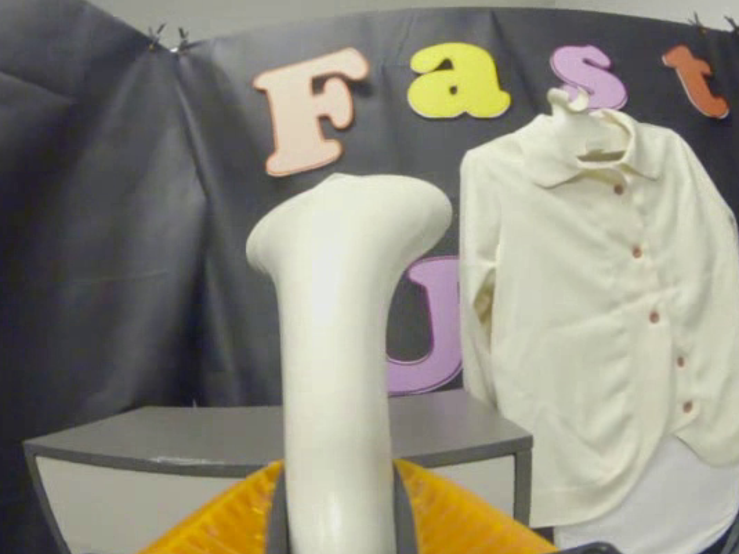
(1) How much is the distance from the desk located at (167, 444) to the garment steamer located at (336, 401)? Reply in plain English.
Solution: roughly 365 mm
(2) Camera distance of the garment steamer located at (336, 401)? Reply in plain English.
Solution: It's about 131 mm away.
(3) Can you tell how far the desk located at (167, 444) is from the camera? Reply in plain English.
Solution: 400 mm, roughly.
(4) From this vantage point, how far off is the clothes located at (611, 318)? Reply in plain English.
Solution: Somewhere near 514 mm.
(5) Where along the depth axis is the spot at (730, 201), counting from the camera? Reply in plain English.
Solution: Close to 875 mm.
(6) Between the spot at (113, 198) and the spot at (626, 423), what's the distance? Reply in plain English.
Solution: Best guess: 902 mm.
